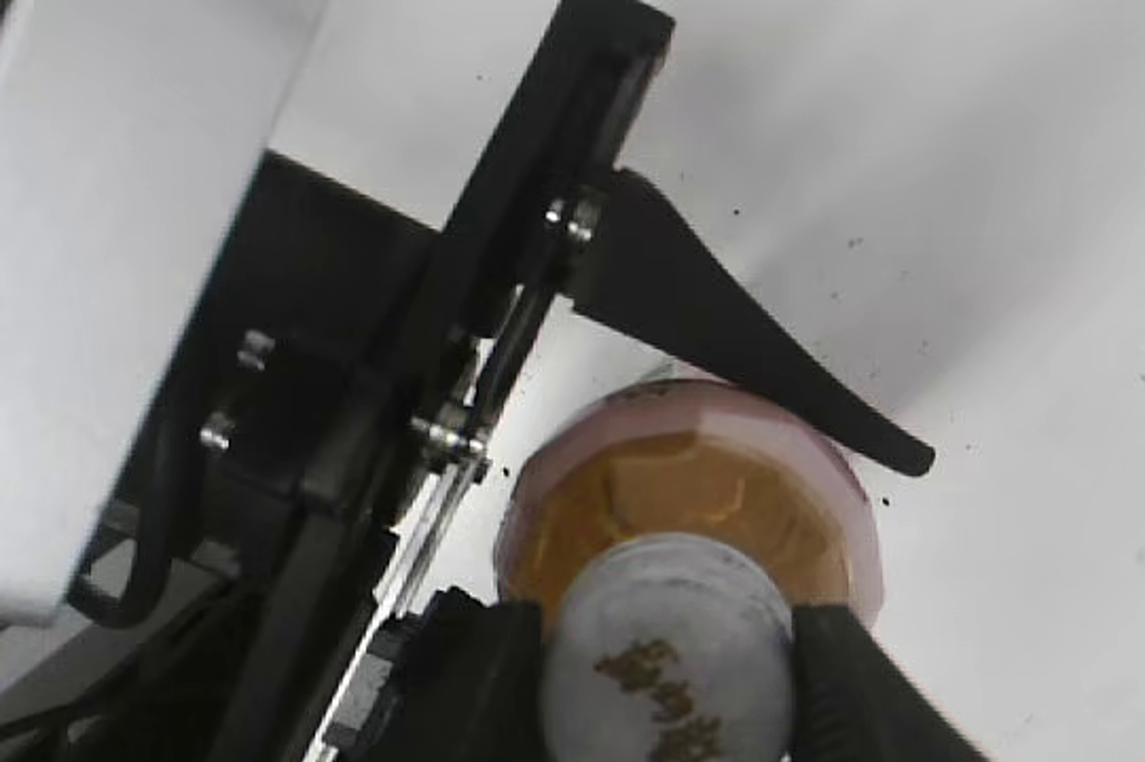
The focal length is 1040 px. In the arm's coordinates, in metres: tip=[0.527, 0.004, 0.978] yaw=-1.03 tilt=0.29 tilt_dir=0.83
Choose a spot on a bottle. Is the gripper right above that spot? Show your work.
Bottle: pixel (688, 513)
Where the gripper would land: (672, 686)
Error right in the picture: about 0.001 m
Error up in the picture: about 0.015 m
Picture right, in the arm's axes = (cos(yaw), sin(yaw)) = (cos(-1.03), sin(-1.03)) = (0.515, -0.857)
Picture up, in the arm's axes = (-sin(yaw), cos(yaw)) = (0.857, 0.515)
Move = error right * picture right + error up * picture up = 0.001 * (0.515, -0.857) + 0.015 * (0.857, 0.515) = (0.013, 0.007) m
Target = tip + move = (0.527, 0.004) + (0.013, 0.007) = (0.540, 0.011) m
Distance to move = sqrt(0.013^2 + 0.007^2) = 0.015 m
Lined up (within 0.02 m)? 0.015 < 0.02, so yes
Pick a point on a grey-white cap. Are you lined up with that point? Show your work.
Grey-white cap: pixel (665, 688)
Where the gripper would land: (672, 686)
Error right in the picture: about 0.000 m
Error up in the picture: about 0.004 m
Picture right, in the arm's axes = (cos(yaw), sin(yaw)) = (cos(-1.03), sin(-1.03)) = (0.515, -0.857)
Picture up, in the arm's axes = (-sin(yaw), cos(yaw)) = (0.857, 0.515)
Move = error right * picture right + error up * picture up = 0.000 * (0.515, -0.857) + 0.004 * (0.857, 0.515) = (0.003, 0.002) m
Target = tip + move = (0.527, 0.004) + (0.003, 0.002) = (0.530, 0.006) m
Distance to move = sqrt(0.003^2 + 0.002^2) = 0.004 m
Lined up (within 0.02 m)? 0.004 < 0.02, so yes
